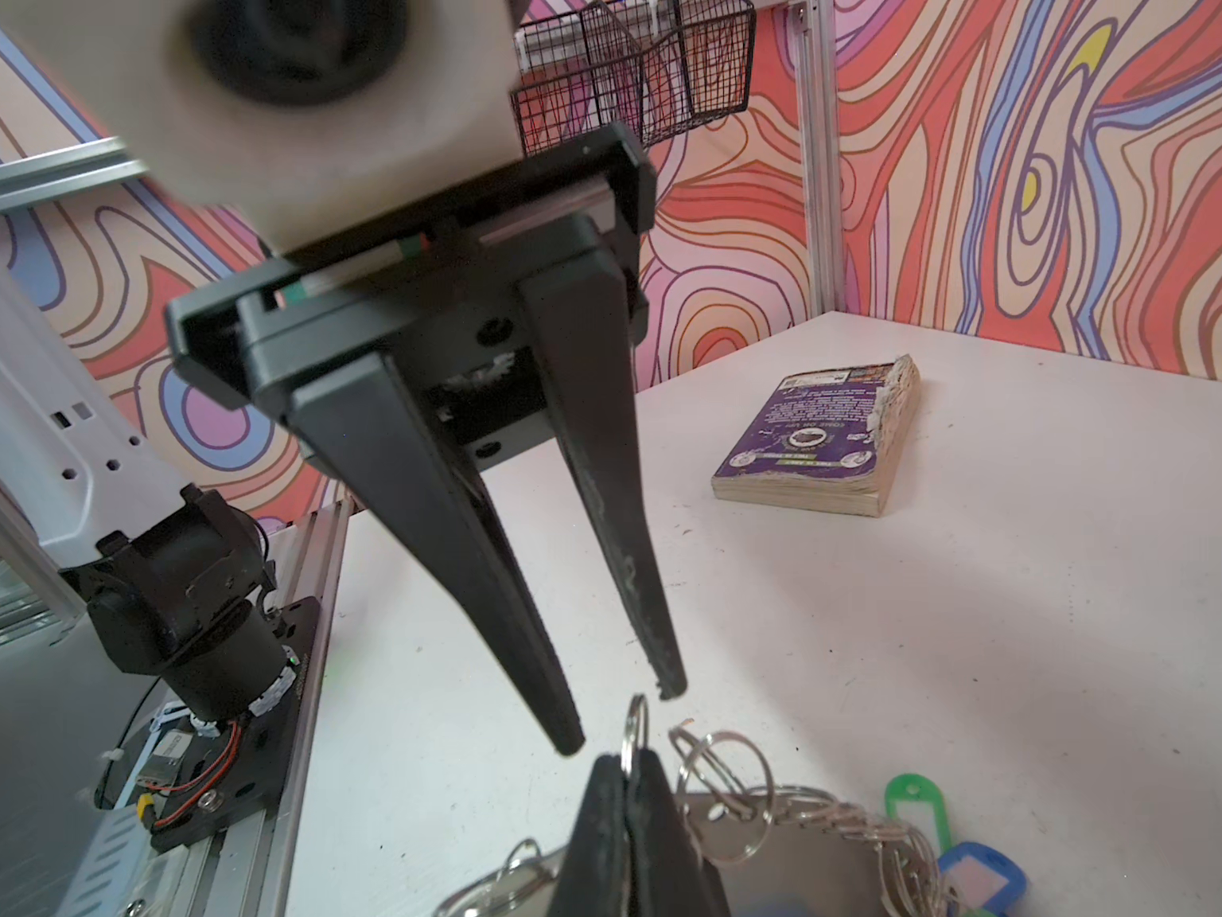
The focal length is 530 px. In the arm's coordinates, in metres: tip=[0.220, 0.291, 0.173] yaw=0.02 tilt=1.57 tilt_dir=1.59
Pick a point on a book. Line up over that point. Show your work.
Book: at (815, 452)
Going straight down, the gripper lands: below the image
Offset right in the image ≈ 0.138 m
Offset up in the image ≈ 0.327 m
Image right, in the arm's axes = (cos(yaw), sin(yaw)) = (cos(0.02), sin(0.02)) = (1.000, 0.020)
Image up, in the arm's axes = (-sin(yaw), cos(yaw)) = (-0.020, 1.000)
Move = offset right × image right + offset up × image up = 0.138 × (1.000, 0.020) + 0.327 × (-0.020, 1.000) = (0.131, 0.330) m
New position = tip + move = (0.220, 0.291) + (0.131, 0.330) = (0.351, 0.621) m
Length of the move = √(0.131² + 0.330²) = 0.355 m
Lined up before moving (within 0.02 m)? 0.355 ≥ 0.02, so no
